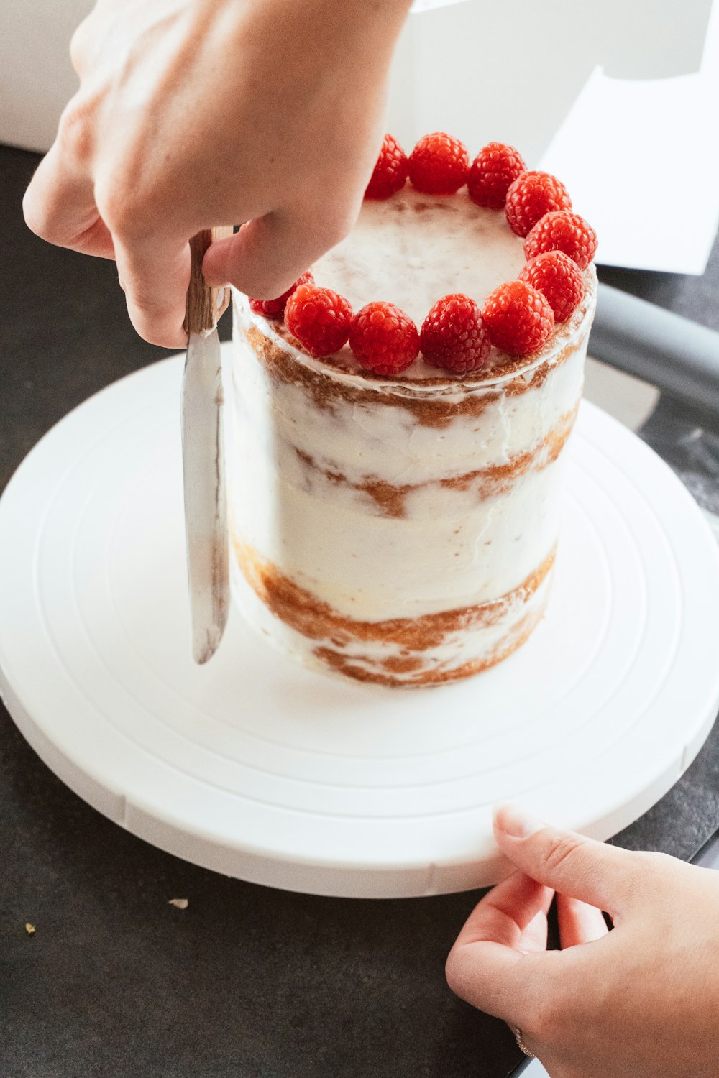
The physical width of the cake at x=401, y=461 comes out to 11.7 cm.
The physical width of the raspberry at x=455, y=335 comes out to 2.2 cm.
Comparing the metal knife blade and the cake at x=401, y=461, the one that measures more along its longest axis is the cake.
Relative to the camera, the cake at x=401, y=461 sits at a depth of 56.9 cm.
